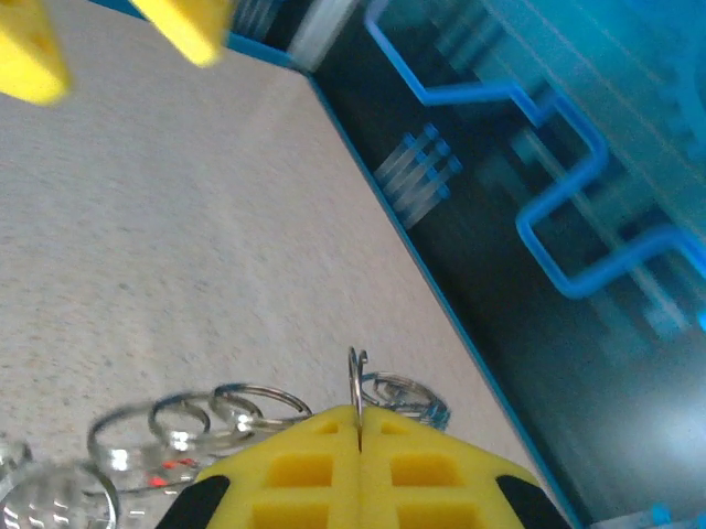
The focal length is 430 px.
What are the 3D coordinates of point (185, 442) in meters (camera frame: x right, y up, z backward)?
(-0.129, -0.133, -0.328)

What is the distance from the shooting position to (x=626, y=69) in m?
0.505

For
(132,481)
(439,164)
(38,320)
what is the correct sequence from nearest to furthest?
(132,481), (38,320), (439,164)

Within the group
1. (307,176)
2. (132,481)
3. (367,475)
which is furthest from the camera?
(307,176)

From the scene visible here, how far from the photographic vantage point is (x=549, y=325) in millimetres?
579

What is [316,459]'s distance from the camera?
0.071 metres

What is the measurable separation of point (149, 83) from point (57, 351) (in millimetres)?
386

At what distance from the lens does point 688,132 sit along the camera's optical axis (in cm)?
46.6

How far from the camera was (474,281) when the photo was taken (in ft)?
2.146

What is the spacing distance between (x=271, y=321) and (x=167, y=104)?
32.4 centimetres

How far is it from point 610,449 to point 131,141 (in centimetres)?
67.5

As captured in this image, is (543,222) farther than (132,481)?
Yes

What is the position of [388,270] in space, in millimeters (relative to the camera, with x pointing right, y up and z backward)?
(49, -2, -618)

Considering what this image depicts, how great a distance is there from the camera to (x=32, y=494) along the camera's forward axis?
0.848ft

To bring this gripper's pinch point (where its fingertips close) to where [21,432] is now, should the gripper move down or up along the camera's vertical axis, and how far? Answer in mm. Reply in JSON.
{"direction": "down", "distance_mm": 70}

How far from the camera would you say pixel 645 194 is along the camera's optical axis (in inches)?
19.53

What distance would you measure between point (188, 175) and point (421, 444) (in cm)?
48.8

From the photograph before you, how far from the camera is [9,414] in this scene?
0.900 ft

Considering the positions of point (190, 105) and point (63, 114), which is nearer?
point (63, 114)

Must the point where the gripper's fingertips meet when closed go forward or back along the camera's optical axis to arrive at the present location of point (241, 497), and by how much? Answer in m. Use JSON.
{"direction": "back", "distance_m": 0.034}

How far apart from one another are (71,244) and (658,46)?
0.639 metres

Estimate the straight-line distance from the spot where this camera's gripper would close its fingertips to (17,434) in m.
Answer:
0.288

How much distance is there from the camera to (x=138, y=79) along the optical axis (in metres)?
0.542

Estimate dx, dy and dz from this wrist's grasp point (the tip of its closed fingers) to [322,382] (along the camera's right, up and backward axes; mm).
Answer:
(-33, -80, -341)

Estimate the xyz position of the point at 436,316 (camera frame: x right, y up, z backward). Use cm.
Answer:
(11.7, -6.9, -62.0)

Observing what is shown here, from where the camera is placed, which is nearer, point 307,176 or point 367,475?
point 367,475

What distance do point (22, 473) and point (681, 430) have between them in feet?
2.015
